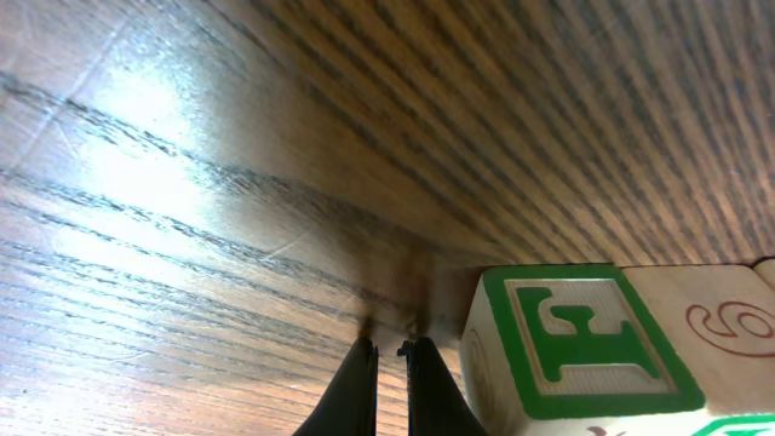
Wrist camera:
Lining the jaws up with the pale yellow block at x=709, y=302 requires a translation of 2.7 in right and 0.8 in up.
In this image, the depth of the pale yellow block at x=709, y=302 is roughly 3.2 in.
